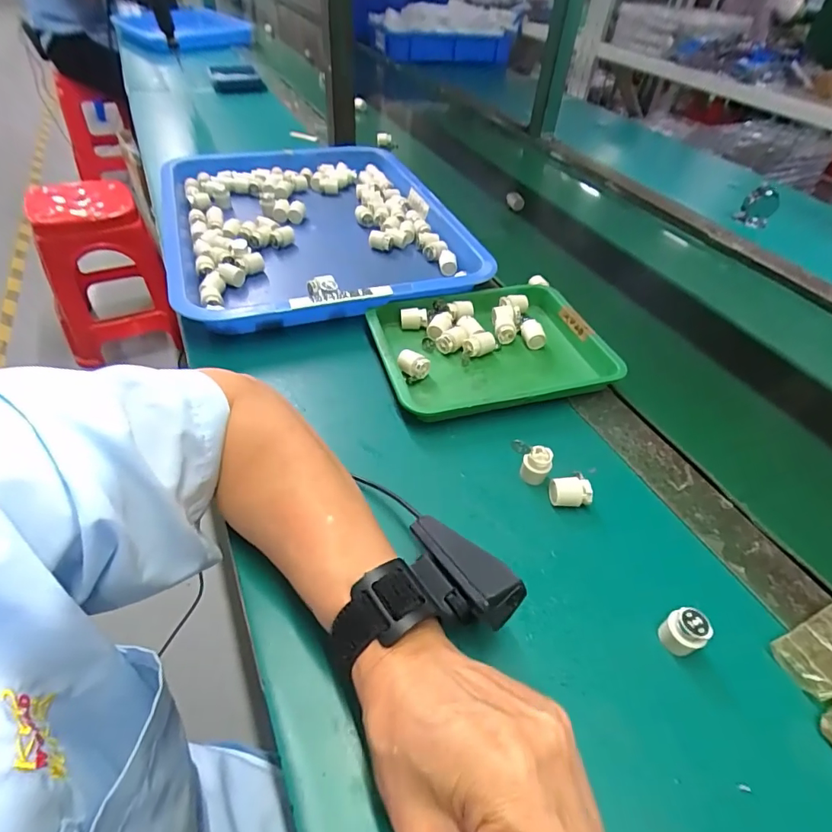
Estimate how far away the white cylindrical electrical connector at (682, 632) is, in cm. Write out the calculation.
Endpoints: (703, 613), (667, 650)
Real size: about 3.1 cm
Apparent size = sqrt((703 - 667)^2 + (650 - 613)^2) = 52 px
Focal length: about 470 px
Depth = focal length * real size / apparent size = 470 * 3.1 / 52 = 28.0 cm
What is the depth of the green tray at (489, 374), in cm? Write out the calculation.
Endpoints: (385, 373), (596, 333)
Real size: about 20.9 cm
Apparent size = sqrt((596 - 385)^2 + (373 - 333)^2) = 215 px
Depth = focal length * real size / apparent size = 470 * 20.9 / 215 = 45.7 cm
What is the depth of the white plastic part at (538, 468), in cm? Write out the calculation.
Endpoints: (536, 445), (536, 486)
Real size: about 3.1 cm
Apparent size = 486 - 445 = 41 px
Depth = focal length * real size / apparent size = 470 * 3.1 / 41 = 35.5 cm
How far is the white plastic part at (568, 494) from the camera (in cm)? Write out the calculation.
Endpoints: (548, 492), (593, 492)
Real size: about 3.3 cm
Apparent size = 593 - 548 = 45 px
Depth = focal length * real size / apparent size = 470 * 3.3 / 45 = 34.5 cm
